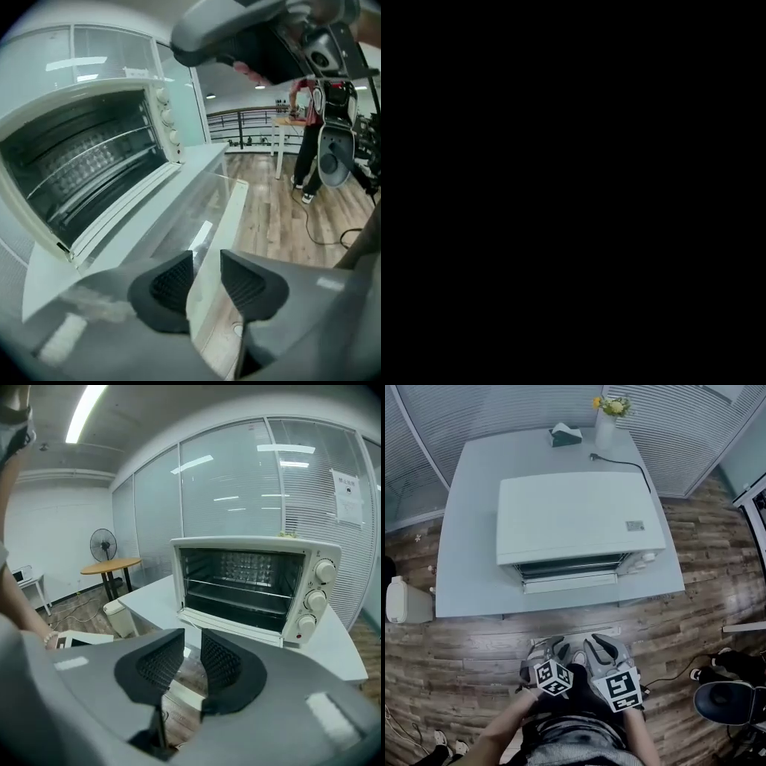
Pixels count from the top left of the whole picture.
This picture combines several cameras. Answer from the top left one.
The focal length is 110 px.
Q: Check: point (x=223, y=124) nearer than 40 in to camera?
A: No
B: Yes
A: A
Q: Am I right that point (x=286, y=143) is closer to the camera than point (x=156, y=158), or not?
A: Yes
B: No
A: B
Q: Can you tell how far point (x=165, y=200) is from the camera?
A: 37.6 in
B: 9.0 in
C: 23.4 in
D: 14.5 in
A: B
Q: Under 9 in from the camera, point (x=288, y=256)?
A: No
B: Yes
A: A
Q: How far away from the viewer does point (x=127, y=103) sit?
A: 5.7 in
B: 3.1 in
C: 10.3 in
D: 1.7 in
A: C
